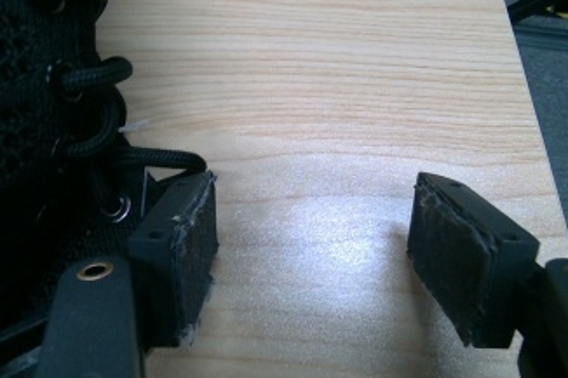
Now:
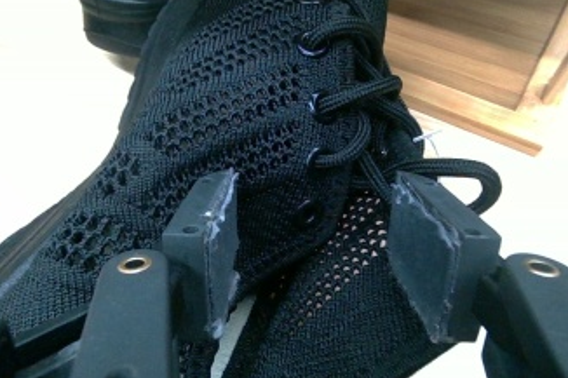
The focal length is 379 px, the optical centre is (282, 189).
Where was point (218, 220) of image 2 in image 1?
on the gripper
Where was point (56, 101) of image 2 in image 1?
out of view
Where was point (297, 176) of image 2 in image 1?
moved
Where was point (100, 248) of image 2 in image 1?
out of view
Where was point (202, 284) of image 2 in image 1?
on the gripper
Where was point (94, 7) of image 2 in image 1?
out of view
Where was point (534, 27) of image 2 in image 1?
out of view
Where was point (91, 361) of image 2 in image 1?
on the gripper
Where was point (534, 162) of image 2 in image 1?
out of view
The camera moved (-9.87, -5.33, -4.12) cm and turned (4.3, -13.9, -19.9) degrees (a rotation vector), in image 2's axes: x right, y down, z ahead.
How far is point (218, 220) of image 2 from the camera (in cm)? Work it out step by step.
Match in image 1: it moves with the camera, so can't triangulate
Depth by eye ~ 8.3 cm
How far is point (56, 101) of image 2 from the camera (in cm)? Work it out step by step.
Match in image 1: out of view, so can't triangulate
Depth by eye ~ 25.9 cm
